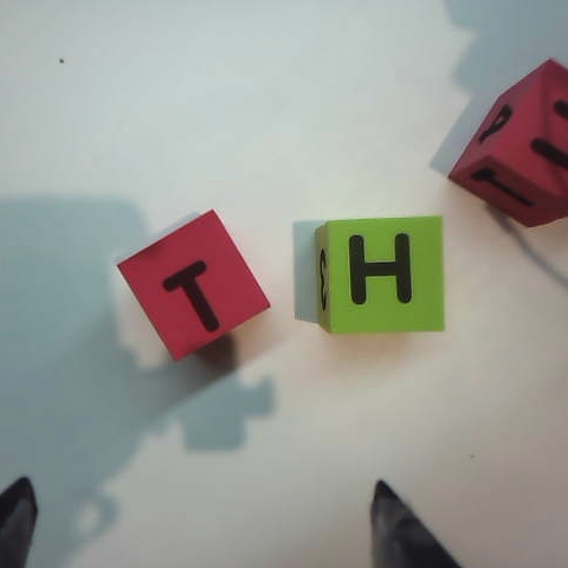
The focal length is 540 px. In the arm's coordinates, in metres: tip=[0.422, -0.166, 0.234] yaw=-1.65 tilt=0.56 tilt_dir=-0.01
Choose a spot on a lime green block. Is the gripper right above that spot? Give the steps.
Lime green block: pixel (379, 265)
Spot straight below the gripper: (251, 376)
Error right in the image ~ 0.058 m
Error up in the image ~ 0.056 m
Image right, in the arm's axes = (cos(yaw), sin(yaw)) = (cos(-1.65), sin(-1.65)) = (-0.079, -0.997)
Image up, in the arm's axes = (-sin(yaw), cos(yaw)) = (0.997, -0.079)
Move = error right * image right + error up * image up = 0.058 * (-0.079, -0.997) + 0.056 * (0.997, -0.079) = (0.051, -0.062) m
Goal = tip + move = (0.422, -0.166) + (0.051, -0.062) = (0.473, -0.228) m
Distance to move = sqrt(0.051**2 + (-0.062)**2) = 0.080 m
Lined up (within 0.02 m)? 0.080 >= 0.02, so no
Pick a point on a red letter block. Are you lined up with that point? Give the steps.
Red letter block: pixel (542, 159)
Spot straight below the gripper: (251, 376)
Error right in the image ~ 0.127 m
Error up in the image ~ 0.104 m
Image right, in the arm's axes = (cos(yaw), sin(yaw)) = (cos(-1.65), sin(-1.65)) = (-0.079, -0.997)
Image up, in the arm's axes = (-sin(yaw), cos(yaw)) = (0.997, -0.079)
Move = error right * image right + error up * image up = 0.127 * (-0.079, -0.997) + 0.104 * (0.997, -0.079) = (0.094, -0.135) m
Goal = tip + move = (0.422, -0.166) + (0.094, -0.135) = (0.516, -0.301) m
Distance to move = sqrt(0.094**2 + (-0.135)**2) = 0.165 m
Lined up (within 0.02 m)? 0.165 >= 0.02, so no
